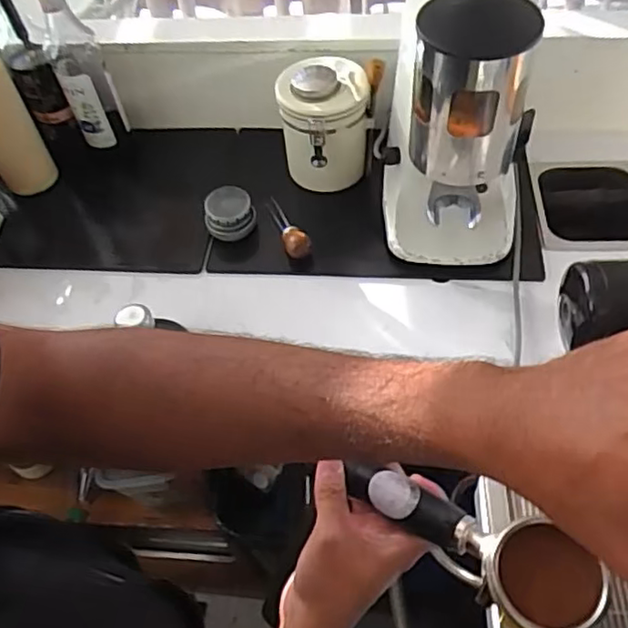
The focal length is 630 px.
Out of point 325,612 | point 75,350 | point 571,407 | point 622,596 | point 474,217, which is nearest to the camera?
point 571,407

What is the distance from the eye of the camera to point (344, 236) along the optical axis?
1.01 m

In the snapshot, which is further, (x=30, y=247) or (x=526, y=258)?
(x=30, y=247)

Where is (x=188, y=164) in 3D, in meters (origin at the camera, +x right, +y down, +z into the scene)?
(-0.201, -0.240, 1.004)

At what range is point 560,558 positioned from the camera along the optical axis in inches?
14.86

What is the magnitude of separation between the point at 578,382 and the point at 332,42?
2.313 ft

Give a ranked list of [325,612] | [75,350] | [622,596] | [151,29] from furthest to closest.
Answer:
[151,29] → [622,596] → [325,612] → [75,350]

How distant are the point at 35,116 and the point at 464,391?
32.65 inches

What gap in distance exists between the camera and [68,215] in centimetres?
104.4

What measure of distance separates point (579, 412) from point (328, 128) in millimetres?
618

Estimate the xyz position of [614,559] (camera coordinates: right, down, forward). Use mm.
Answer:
(118, 96, 245)

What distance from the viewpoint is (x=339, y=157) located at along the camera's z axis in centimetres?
85.5

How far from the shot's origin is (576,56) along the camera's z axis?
0.83 m

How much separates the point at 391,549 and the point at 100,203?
831 mm

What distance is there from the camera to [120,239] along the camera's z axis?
3.597 ft

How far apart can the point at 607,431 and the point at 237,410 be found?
0.548ft

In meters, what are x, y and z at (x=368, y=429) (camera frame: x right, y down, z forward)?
(0.025, 0.052, 0.285)

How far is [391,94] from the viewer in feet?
2.73

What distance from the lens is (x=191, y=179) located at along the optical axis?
3.358 feet

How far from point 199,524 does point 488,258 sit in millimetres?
656

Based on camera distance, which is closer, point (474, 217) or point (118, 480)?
point (474, 217)

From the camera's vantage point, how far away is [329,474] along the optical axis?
0.44m

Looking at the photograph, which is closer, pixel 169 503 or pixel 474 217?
pixel 474 217
